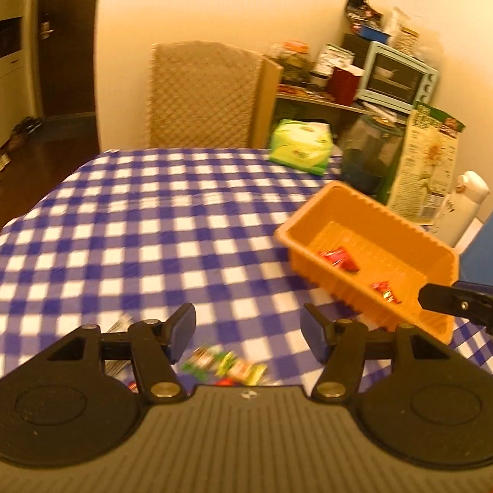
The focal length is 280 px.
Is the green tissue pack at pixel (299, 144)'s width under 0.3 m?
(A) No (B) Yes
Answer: B
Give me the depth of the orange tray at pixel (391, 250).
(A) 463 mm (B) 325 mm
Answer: A
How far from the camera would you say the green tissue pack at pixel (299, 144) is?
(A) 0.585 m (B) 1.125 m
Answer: A
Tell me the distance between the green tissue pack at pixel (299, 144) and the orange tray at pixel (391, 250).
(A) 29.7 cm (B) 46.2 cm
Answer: A
